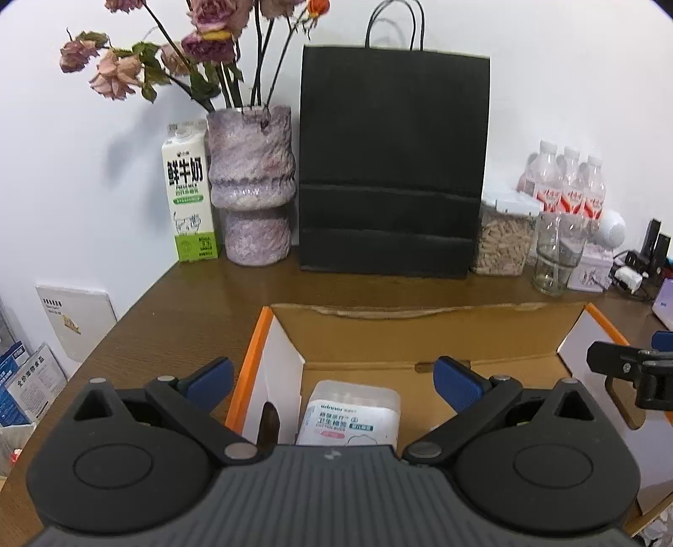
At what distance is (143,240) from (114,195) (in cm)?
13.2

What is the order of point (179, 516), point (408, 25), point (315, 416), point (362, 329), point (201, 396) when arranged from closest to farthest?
point (179, 516), point (201, 396), point (315, 416), point (362, 329), point (408, 25)

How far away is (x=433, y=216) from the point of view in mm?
424

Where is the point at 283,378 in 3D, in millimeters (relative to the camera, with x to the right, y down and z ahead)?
(-40, 76, 237)

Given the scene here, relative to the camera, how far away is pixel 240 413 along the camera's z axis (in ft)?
0.544

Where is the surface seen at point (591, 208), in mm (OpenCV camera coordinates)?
(491, -139, 438)

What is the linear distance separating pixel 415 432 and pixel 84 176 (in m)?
0.831

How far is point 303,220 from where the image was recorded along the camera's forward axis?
447 millimetres

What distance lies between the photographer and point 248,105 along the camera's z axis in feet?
1.220

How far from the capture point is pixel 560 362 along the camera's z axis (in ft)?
0.920

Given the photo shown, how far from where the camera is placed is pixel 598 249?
1.408 ft

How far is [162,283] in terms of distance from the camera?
17.40 inches

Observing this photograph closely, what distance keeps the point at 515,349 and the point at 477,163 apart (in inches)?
9.89

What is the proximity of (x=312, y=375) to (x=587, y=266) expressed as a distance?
0.483 meters

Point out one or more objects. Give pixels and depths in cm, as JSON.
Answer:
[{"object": "black paper bag", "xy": [391, 164], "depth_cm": 40.1}, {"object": "open cardboard box", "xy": [421, 332], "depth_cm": 27.4}, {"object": "milk carton", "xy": [189, 197], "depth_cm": 45.9}]

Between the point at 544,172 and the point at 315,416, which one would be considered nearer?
the point at 315,416

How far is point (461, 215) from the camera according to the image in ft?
1.366

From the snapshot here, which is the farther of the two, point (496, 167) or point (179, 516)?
point (496, 167)
